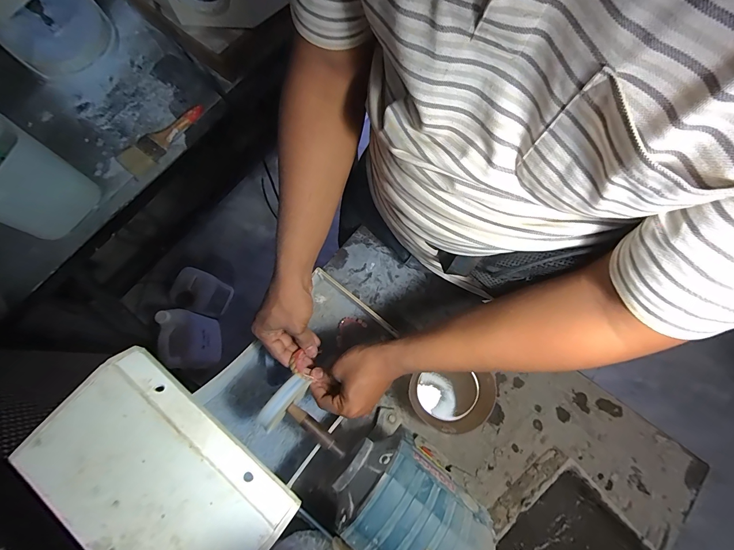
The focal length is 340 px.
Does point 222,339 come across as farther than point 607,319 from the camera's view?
Yes

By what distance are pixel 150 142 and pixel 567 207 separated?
781 mm

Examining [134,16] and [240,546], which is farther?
[134,16]

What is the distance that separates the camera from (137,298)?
1318 millimetres

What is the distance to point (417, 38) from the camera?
234 mm

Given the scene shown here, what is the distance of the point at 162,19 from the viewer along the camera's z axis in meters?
0.748

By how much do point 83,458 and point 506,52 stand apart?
41.1 centimetres

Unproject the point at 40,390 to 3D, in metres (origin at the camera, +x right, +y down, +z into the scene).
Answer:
(-0.825, 0.291, 0.865)

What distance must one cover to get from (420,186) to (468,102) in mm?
87

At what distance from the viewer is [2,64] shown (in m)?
0.777

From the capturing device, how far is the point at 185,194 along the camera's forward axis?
1.257 metres

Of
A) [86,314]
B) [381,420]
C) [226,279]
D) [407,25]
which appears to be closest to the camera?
[407,25]

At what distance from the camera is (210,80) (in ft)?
2.490

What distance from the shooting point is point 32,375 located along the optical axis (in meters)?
0.846

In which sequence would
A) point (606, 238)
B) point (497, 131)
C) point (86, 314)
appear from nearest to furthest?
point (497, 131) < point (606, 238) < point (86, 314)

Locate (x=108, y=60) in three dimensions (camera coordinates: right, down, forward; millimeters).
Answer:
(-577, -479, 766)

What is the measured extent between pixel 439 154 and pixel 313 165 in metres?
0.169

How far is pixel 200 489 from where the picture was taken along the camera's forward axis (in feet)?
0.821

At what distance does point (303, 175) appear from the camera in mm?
401

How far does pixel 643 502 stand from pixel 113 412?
72.9 cm

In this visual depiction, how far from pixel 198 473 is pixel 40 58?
3.144 ft

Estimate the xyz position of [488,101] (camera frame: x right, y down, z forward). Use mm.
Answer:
(88, -126, 249)

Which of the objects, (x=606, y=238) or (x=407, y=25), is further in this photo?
(x=606, y=238)
